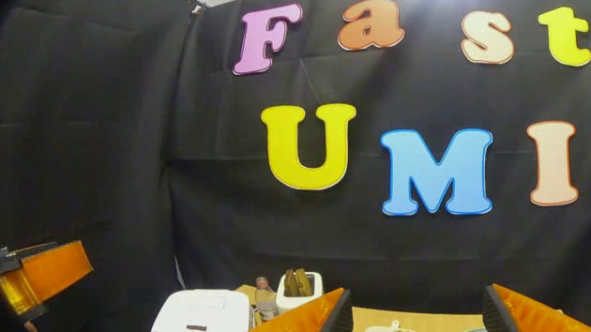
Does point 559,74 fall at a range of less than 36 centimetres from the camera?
no

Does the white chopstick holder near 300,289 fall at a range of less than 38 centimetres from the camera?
no

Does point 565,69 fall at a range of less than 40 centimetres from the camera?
no

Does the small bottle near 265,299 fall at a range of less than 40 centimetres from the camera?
no

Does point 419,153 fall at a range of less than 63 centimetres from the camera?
no

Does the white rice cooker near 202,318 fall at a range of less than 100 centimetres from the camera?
yes

